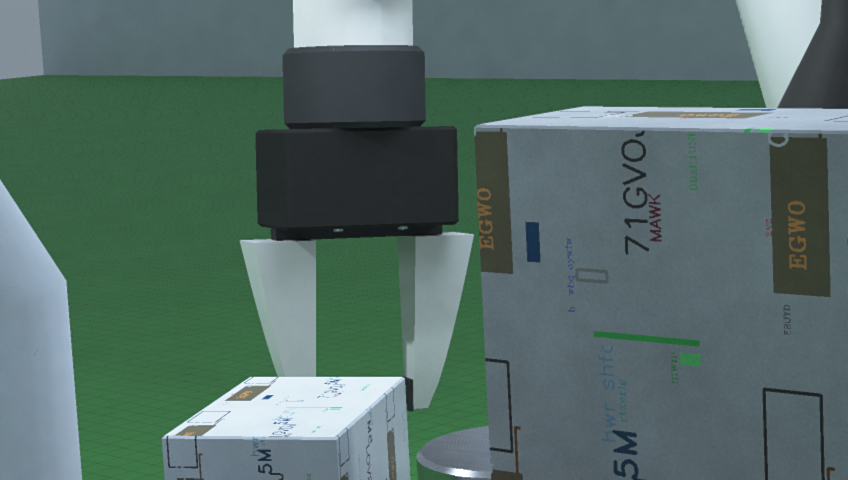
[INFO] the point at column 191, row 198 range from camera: 2.692m.
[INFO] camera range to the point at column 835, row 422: 0.519m.
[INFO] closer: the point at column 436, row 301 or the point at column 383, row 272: The point at column 436, row 301.
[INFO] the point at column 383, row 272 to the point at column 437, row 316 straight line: 0.969m.
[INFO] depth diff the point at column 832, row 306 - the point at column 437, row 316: -0.510m.
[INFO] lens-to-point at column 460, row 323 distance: 1.703m.
